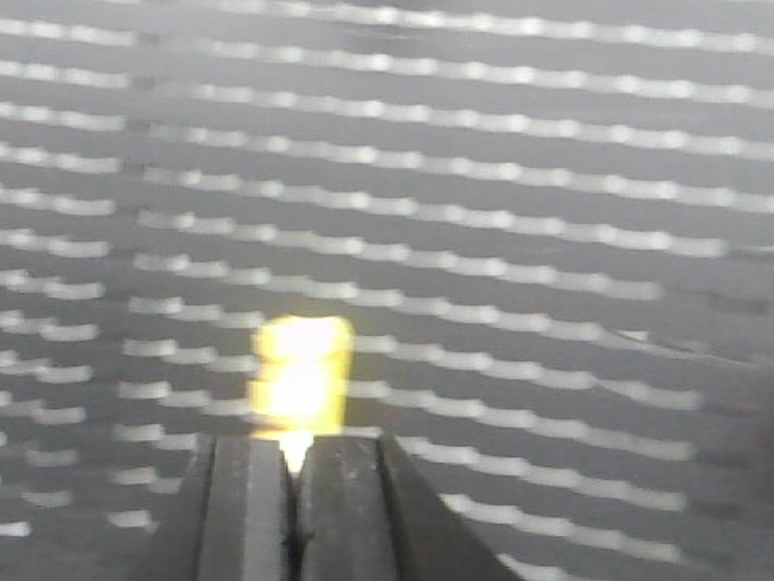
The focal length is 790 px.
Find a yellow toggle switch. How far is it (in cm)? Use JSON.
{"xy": [303, 372], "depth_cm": 26.5}
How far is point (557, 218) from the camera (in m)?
0.267
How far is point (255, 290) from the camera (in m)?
0.294
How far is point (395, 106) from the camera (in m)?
0.282
